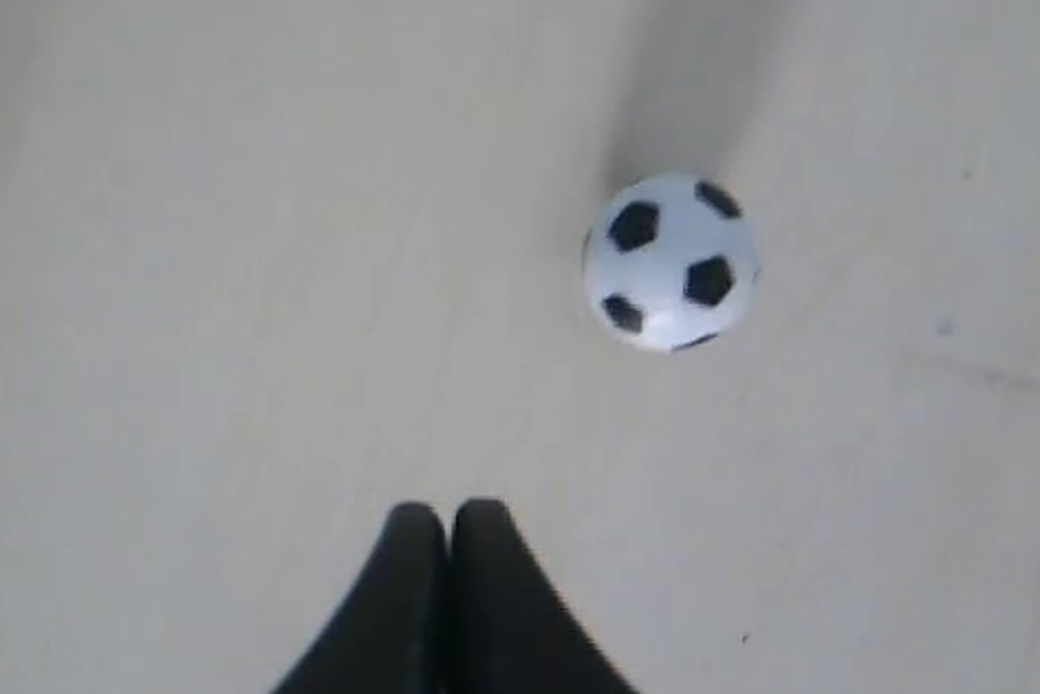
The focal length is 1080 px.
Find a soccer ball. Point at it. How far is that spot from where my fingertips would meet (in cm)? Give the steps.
Where the fingertips would meet: pixel (454, 582), depth: about 12.0 cm
Soccer ball: pixel (670, 250), depth: about 20.8 cm
Ahead = object depth - fingertip depth = 20.8 - 12.0 = 8.8 cm
Right of the fingertips: about 4.1 cm
Down from the fingertips: about -4.0 cm
Total distance = sqrt(ahead^2 + right^2 + down^2) = sqrt(8.8^2 + 4.1^2 + (-4.0)^2) = 10.5 cm
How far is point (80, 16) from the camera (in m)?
0.21
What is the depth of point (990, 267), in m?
0.27
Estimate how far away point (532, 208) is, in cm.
23.7
